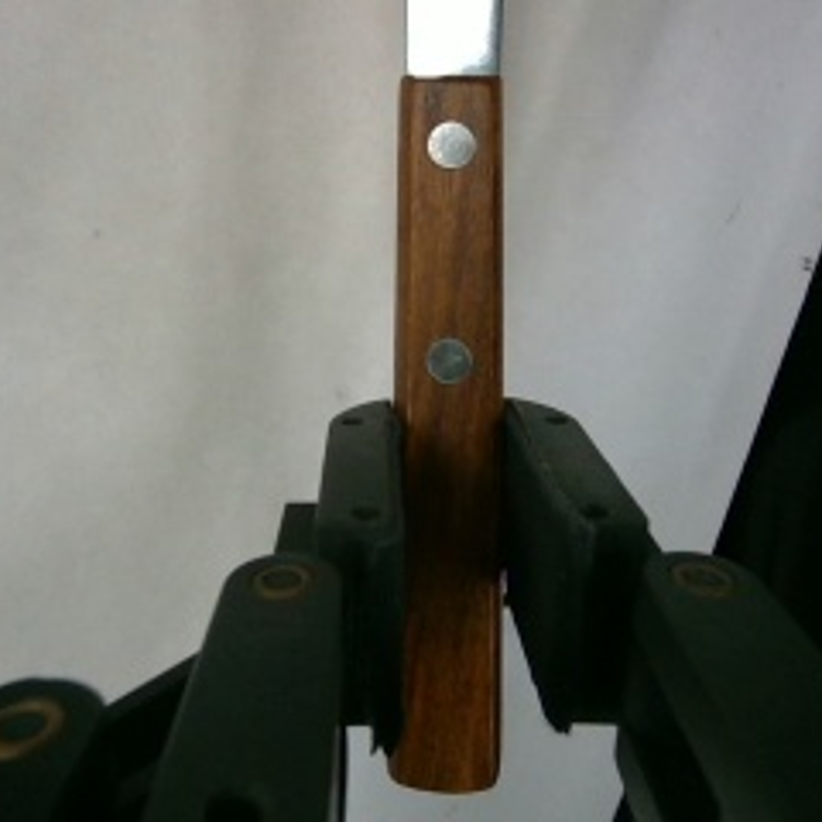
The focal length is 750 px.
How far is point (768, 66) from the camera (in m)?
0.162
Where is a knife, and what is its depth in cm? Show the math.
Position in the image: (450, 426)
Edges: (403, 433), (499, 435)
Span in pixels = sqrt((499 - 403)^2 + (435 - 433)^2) = 96 px
True span ≈ 1.1 cm
Depth = focal length * true span / span in pixels = 750 * 1.1 / 96 = 8.6 cm
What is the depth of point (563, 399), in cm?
15.7
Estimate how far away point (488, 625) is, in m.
0.090
